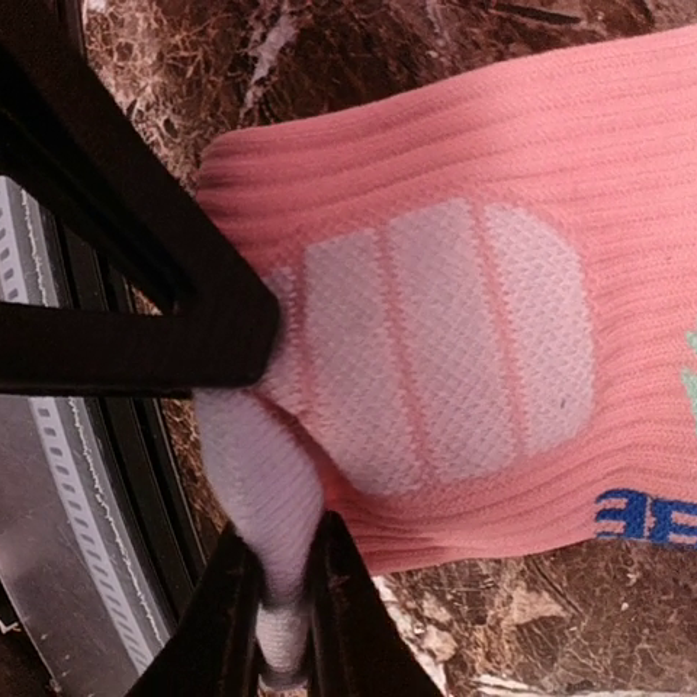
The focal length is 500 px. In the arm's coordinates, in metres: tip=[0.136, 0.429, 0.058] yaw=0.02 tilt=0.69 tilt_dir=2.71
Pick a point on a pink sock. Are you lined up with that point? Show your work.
Pink sock: at (506, 253)
Spot straight below the gripper: (403, 427)
Error right in the image ≈ 0.024 m
Error up in the image ≈ 0.046 m
Image right, in the arm's axes = (cos(yaw), sin(yaw)) = (cos(0.02), sin(0.02)) = (1.000, 0.020)
Image up, in the arm's axes = (-sin(yaw), cos(yaw)) = (-0.020, 1.000)
Move = error right × image right + error up × image up = 0.024 × (1.000, 0.020) + 0.046 × (-0.020, 1.000) = (0.023, 0.046) m
Goal = tip + move = (0.136, 0.429) + (0.023, 0.046) = (0.159, 0.475) m
Length of the move = √(0.023² + 0.046²) = 0.051 m
Lined up (within 0.02 m)? 0.051 ≥ 0.02, so no
